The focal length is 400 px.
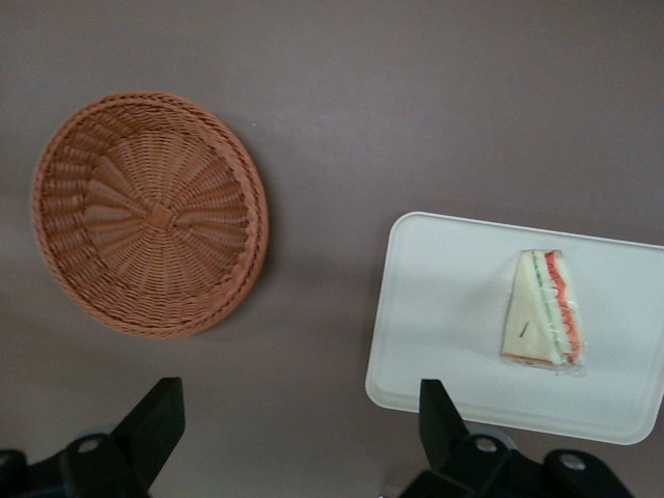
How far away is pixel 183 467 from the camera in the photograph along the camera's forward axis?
58.7 centimetres

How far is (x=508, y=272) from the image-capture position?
508 millimetres

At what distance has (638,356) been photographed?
1.686 feet

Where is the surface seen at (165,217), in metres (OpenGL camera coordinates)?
(-0.217, 0.047, -0.513)

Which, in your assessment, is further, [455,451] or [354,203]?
[354,203]

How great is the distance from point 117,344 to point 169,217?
0.204m

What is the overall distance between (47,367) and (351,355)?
1.439 feet

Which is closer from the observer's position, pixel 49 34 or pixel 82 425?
pixel 49 34

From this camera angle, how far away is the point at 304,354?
54.5 cm

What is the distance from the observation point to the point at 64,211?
1.658 feet

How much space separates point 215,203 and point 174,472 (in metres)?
0.404

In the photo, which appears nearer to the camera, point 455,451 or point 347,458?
point 455,451

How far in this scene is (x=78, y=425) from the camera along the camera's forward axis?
1.928ft

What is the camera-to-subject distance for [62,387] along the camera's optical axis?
57.9 centimetres

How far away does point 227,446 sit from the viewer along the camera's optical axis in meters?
0.576

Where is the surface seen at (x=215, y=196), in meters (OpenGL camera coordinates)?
(-0.150, 0.073, -0.505)

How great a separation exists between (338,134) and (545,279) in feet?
0.999
